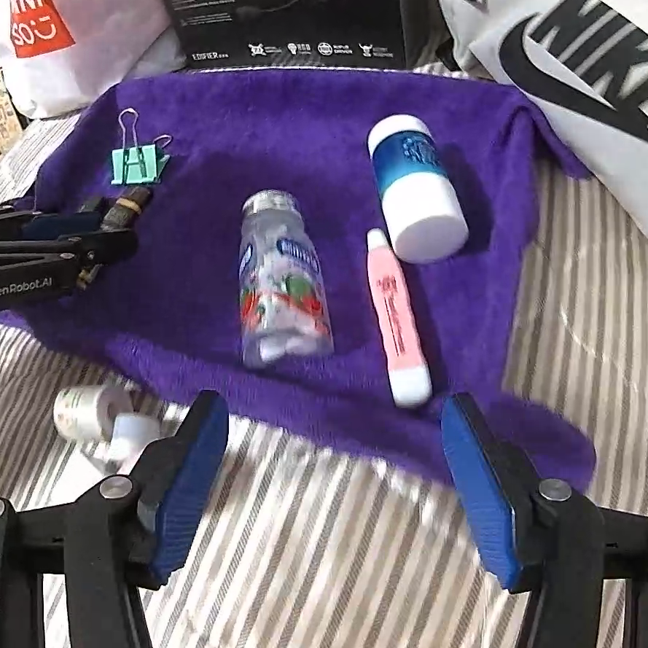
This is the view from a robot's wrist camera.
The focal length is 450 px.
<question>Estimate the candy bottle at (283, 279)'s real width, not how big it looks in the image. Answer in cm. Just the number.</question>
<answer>3.6</answer>
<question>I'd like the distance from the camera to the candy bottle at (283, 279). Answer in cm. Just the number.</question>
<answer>18.4</answer>
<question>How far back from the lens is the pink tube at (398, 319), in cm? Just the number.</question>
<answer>18.9</answer>
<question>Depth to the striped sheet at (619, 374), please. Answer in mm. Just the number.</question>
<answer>171</answer>
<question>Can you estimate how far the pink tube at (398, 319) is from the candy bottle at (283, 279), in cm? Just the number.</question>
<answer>5.1</answer>
